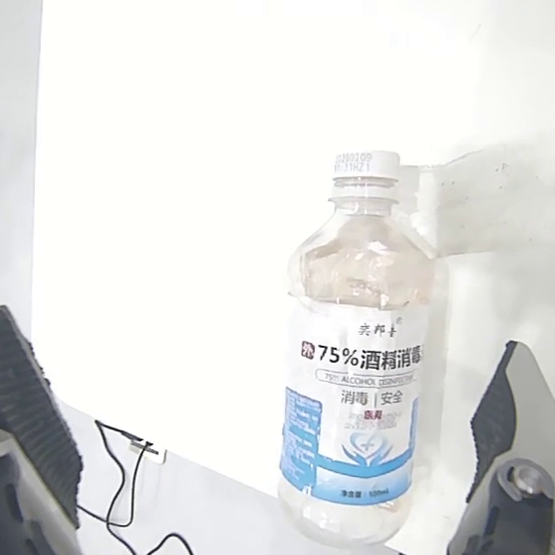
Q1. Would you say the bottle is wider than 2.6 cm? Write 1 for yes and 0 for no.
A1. 1

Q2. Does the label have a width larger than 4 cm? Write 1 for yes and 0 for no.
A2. 1

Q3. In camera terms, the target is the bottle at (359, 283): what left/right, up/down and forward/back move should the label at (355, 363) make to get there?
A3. Right 0.1 cm, up 3.3 cm, back 0.5 cm.

